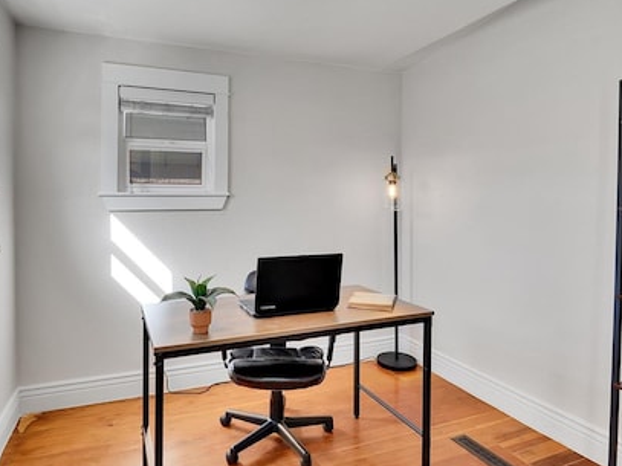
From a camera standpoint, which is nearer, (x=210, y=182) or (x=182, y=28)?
(x=182, y=28)

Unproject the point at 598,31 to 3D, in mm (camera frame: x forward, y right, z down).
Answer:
(2148, 1476, -1040)

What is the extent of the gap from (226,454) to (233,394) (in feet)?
2.46

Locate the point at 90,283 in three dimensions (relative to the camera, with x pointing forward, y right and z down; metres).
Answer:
(2.90, -1.48, 0.33)

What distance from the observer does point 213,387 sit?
3.18 metres

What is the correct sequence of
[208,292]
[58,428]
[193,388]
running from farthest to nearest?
[193,388] → [58,428] → [208,292]

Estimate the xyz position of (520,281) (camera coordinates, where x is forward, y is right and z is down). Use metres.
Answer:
(2.68, 1.29, 0.29)

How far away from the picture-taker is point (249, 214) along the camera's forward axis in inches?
129

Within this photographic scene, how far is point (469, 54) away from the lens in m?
2.97

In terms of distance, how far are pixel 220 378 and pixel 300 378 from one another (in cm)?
129

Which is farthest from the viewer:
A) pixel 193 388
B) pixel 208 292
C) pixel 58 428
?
pixel 193 388

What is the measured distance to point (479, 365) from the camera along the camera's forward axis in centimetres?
303

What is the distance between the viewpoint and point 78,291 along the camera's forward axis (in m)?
2.88

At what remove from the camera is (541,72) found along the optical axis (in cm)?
246

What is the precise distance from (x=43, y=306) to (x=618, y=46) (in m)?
3.61

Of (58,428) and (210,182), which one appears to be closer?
(58,428)

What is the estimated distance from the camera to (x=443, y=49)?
126 inches

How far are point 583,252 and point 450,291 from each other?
1104 millimetres

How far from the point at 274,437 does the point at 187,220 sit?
1.54 meters

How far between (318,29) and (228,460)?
257 cm

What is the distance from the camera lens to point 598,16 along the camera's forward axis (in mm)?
2142

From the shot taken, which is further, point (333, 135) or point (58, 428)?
point (333, 135)

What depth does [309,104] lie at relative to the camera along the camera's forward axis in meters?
3.42
